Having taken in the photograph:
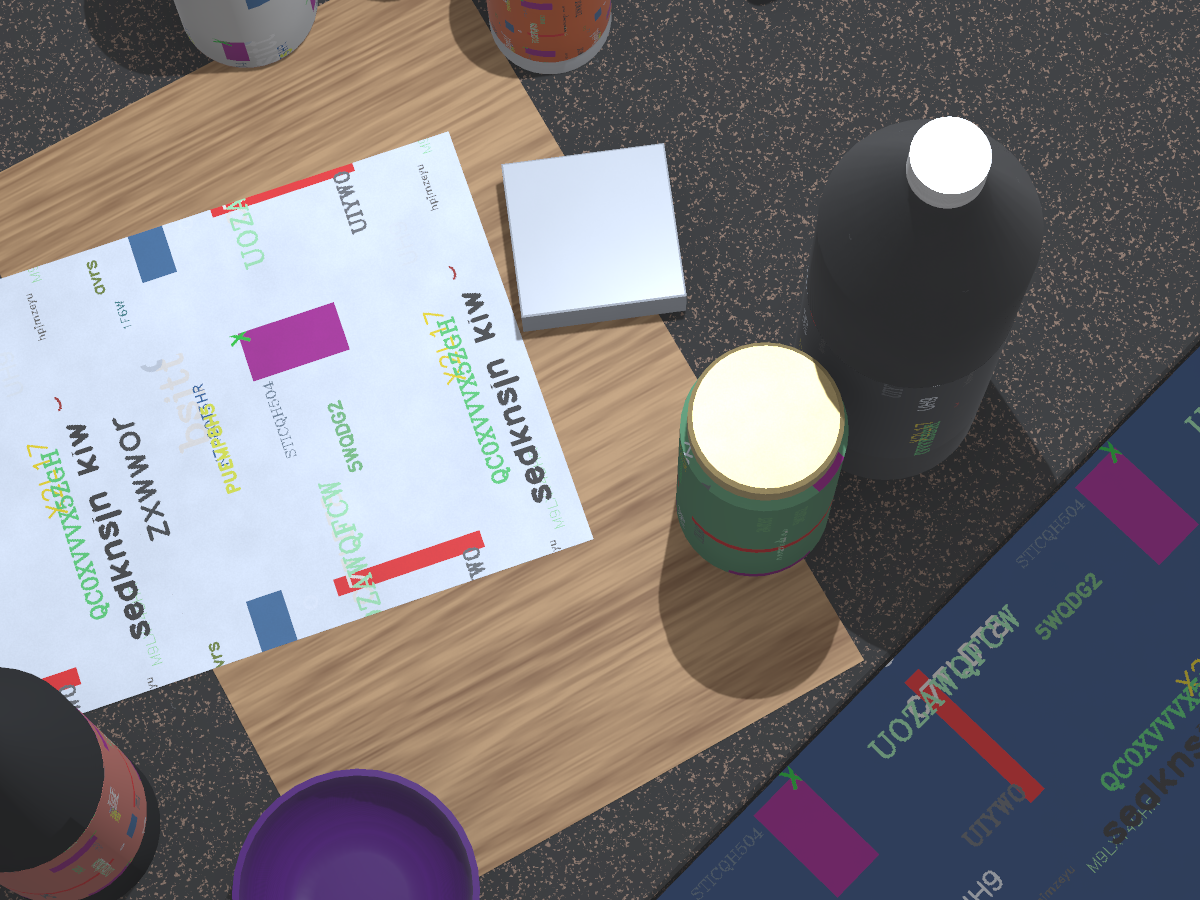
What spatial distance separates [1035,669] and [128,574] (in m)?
0.964

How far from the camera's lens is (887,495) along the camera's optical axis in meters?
1.400

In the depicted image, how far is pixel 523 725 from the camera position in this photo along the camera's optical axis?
1.375m

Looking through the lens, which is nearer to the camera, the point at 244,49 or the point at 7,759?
the point at 7,759

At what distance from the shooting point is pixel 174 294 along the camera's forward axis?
1.428 meters

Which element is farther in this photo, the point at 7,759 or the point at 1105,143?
the point at 1105,143

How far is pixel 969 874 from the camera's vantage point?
7.078 ft

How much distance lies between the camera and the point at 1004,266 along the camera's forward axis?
1.165 metres

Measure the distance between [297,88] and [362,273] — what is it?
98 millimetres

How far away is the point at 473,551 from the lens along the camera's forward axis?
139.5 cm

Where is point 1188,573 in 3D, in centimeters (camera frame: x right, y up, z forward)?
(42.6, -8.9, 221.0)

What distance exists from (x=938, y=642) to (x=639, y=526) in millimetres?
840

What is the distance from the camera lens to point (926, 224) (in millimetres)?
1136

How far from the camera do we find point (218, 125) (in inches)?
57.04

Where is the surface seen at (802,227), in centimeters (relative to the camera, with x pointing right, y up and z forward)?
(9.5, 10.4, 143.3)

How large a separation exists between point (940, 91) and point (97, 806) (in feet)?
1.745
